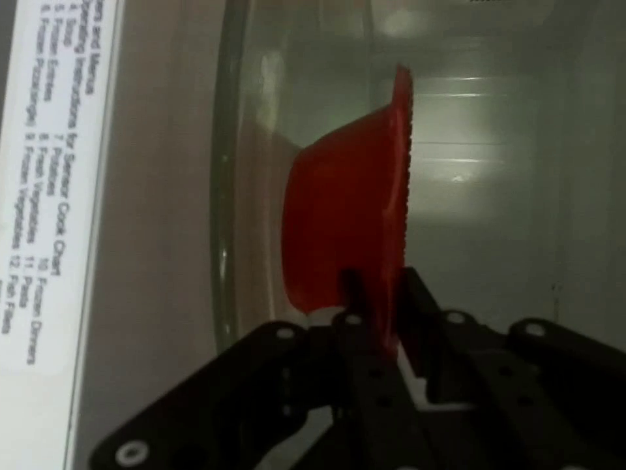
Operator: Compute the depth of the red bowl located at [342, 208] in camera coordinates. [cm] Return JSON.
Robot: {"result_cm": 17.6}
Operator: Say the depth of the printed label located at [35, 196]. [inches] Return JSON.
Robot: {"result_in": 4.7}
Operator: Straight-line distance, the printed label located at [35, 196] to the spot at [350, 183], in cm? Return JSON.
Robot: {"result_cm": 10.2}
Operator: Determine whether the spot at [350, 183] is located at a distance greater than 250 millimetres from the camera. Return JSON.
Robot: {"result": false}
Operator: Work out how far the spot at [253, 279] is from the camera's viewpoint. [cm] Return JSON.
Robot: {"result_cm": 17.5}
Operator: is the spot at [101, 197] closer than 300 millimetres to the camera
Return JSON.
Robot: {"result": true}
